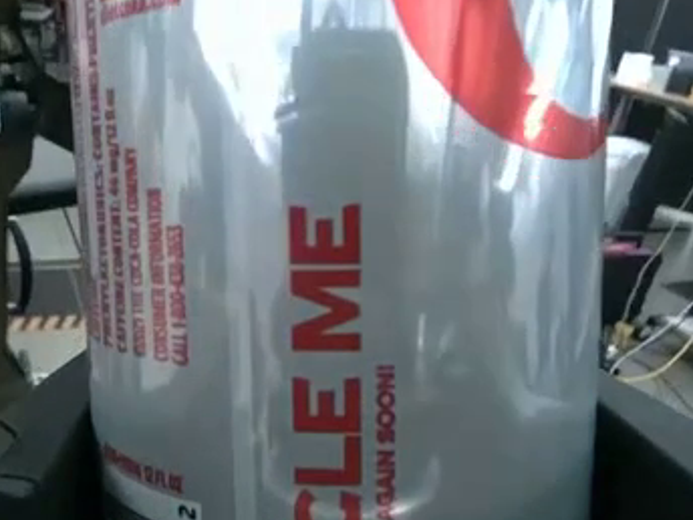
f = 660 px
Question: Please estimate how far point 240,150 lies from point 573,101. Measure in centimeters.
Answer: approximately 3.7 cm

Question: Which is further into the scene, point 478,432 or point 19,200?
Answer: point 19,200

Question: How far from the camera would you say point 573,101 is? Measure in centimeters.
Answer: approximately 7.4 cm

